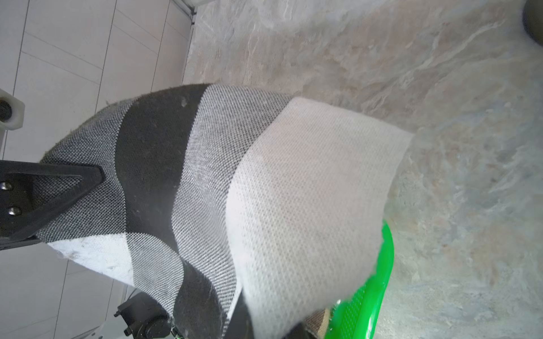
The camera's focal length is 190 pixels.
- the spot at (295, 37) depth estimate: 16 inches
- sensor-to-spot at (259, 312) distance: 3 inches
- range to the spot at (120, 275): 9 inches
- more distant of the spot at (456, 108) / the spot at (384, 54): The spot at (384, 54)
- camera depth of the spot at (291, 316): 3 inches
